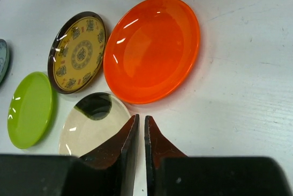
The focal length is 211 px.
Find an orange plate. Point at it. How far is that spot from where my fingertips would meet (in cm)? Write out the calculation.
Where the fingertips would meet: pixel (141, 120), depth ≈ 14.9 cm
Orange plate: pixel (152, 48), depth ≈ 28.9 cm
Ahead = object depth − fingertip depth = 28.9 − 14.9 = 14.0 cm
Right of the fingertips ≈ 0.8 cm
Down from the fingertips ≈ -8.3 cm
Straight-line distance = √(ahead² + right² + down²) = √(14.0² + 0.8² + (-8.3)²) = 16.3 cm
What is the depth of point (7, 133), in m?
0.465
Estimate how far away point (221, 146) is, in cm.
21.8
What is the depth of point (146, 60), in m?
0.290
